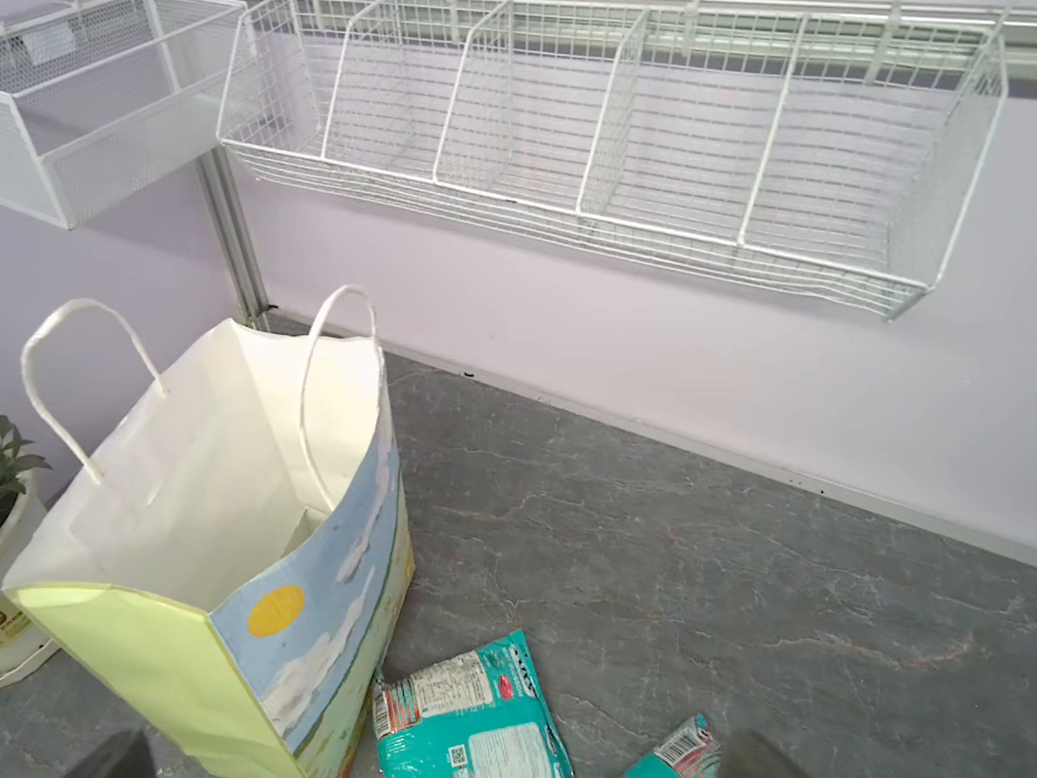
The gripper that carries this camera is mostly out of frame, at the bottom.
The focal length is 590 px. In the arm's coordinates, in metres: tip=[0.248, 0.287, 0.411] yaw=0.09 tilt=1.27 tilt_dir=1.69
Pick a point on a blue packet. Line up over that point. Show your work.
Blue packet: at (473, 763)
Where the gripper would land: below the picture
Gap right in the picture ≈ 0.006 m
Gap up in the picture ≈ 0.117 m
Picture right, in the arm's axes = (cos(yaw), sin(yaw)) = (cos(0.09), sin(0.09)) = (0.996, 0.090)
Picture up, in the arm's axes = (-sin(yaw), cos(yaw)) = (-0.090, 0.996)
Move = gap right × picture right + gap up × picture up = 0.006 × (0.996, 0.090) + 0.117 × (-0.090, 0.996) = (-0.005, 0.117) m
Target = tip + move = (0.248, 0.287) + (-0.005, 0.117) = (0.243, 0.404) m
Length of the move = √((-0.005)² + 0.117²) = 0.117 m
Lined up before the move (within 0.02 m)? 0.117 ≥ 0.02, so no
